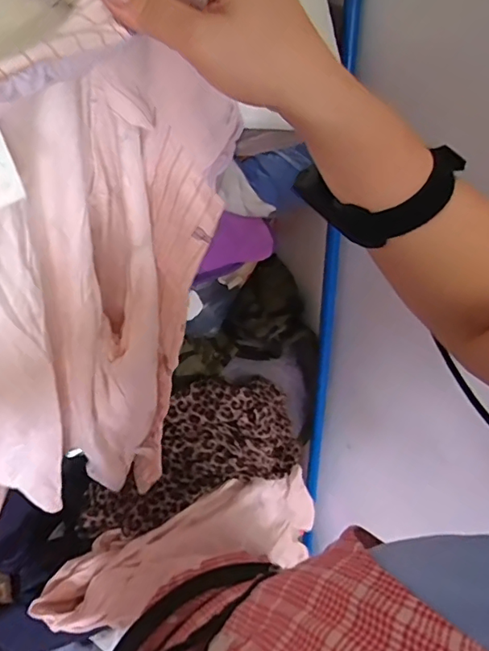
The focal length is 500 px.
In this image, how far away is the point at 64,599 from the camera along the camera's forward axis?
0.709 metres

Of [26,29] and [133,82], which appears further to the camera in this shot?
[26,29]

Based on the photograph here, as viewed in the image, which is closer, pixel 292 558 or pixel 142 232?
pixel 142 232

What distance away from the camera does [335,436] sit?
3.124 ft

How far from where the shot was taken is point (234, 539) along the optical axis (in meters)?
0.772

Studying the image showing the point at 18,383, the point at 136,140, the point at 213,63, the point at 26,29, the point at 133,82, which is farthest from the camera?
the point at 26,29

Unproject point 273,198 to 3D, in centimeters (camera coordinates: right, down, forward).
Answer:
(4.2, -18.9, 72.1)

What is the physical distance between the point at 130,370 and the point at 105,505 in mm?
376

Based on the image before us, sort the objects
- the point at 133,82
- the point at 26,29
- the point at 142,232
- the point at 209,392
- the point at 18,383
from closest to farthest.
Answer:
the point at 133,82
the point at 142,232
the point at 18,383
the point at 26,29
the point at 209,392

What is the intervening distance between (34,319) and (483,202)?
32.8 cm

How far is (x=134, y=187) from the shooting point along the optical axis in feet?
1.203

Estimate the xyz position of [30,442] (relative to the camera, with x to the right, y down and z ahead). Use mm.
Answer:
(-237, 127, 559)

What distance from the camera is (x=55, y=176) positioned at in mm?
320

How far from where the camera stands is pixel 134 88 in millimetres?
312

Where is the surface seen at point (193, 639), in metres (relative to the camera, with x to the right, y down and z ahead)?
(-0.036, 0.206, 0.365)

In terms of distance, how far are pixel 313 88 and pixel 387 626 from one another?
0.253 m

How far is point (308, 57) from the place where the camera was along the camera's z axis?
243mm

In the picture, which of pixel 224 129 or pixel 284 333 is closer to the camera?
pixel 224 129

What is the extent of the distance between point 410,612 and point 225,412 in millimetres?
593

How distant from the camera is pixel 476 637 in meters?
0.219

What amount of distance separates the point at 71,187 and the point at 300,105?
0.166 metres

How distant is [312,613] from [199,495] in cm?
52.7

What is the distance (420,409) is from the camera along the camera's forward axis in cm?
74.5
